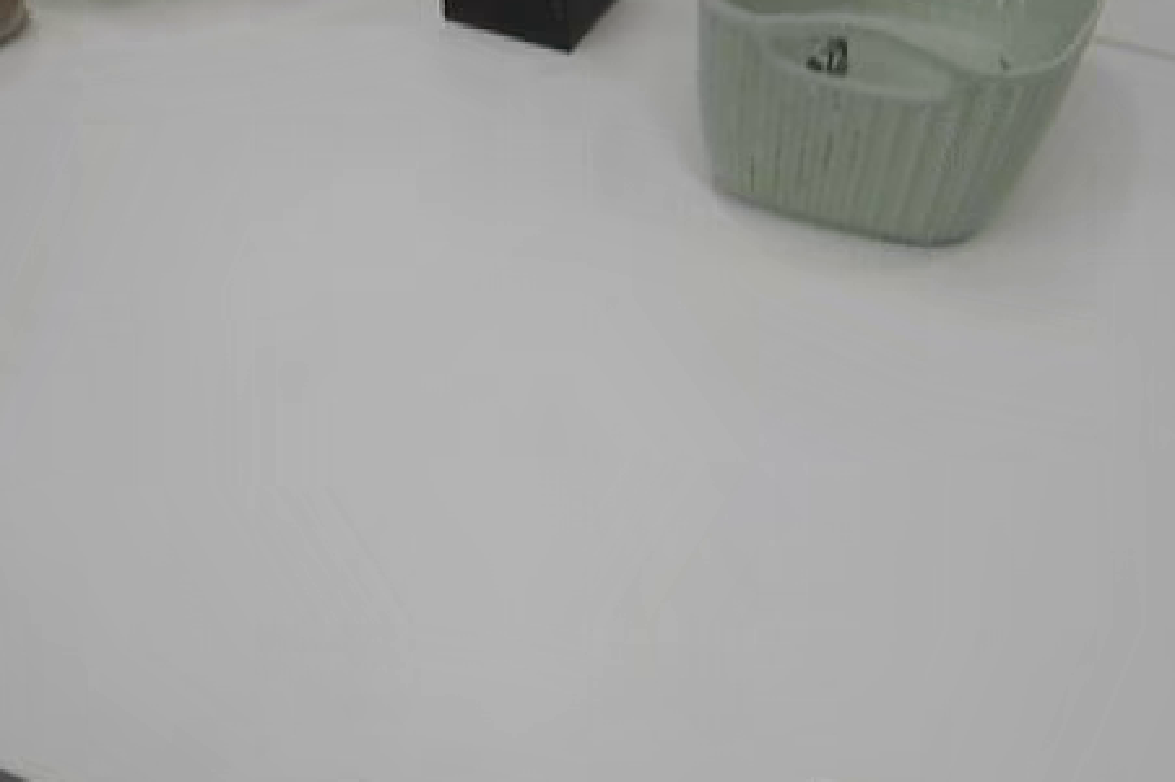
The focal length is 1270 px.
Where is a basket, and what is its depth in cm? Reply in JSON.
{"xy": [900, 118], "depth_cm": 48.5}
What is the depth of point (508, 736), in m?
0.391
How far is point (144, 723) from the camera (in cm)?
39.1
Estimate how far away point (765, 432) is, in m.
0.472
